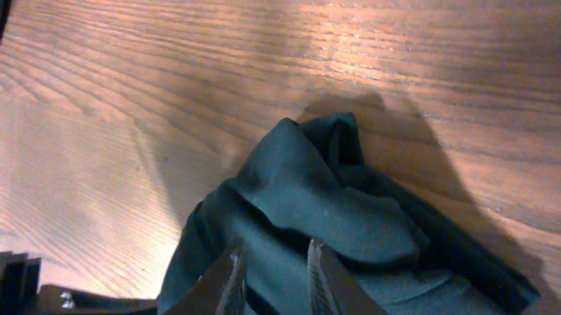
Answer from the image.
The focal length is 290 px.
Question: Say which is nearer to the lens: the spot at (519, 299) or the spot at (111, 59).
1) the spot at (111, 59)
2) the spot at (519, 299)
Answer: 2)

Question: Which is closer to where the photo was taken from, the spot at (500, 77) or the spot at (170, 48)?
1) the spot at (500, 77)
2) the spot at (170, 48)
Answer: 1)

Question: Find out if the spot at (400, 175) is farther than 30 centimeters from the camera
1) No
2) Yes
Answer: 1)

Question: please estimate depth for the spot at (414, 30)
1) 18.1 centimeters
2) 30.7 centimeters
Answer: 1)

